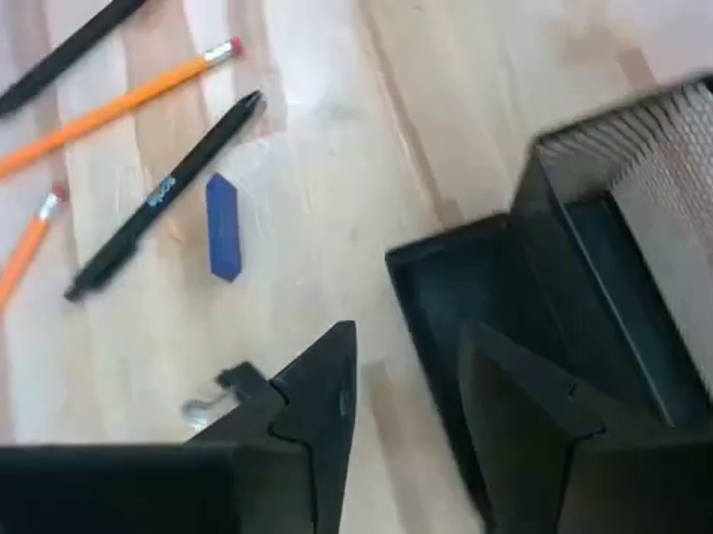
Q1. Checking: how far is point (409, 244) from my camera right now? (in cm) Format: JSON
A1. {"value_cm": 22.9}

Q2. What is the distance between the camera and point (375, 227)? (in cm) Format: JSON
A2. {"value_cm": 23.7}

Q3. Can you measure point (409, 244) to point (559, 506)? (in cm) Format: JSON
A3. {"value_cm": 17.0}

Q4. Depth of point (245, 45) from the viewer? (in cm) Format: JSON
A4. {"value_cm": 27.1}

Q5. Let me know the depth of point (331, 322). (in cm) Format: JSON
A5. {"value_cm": 23.1}

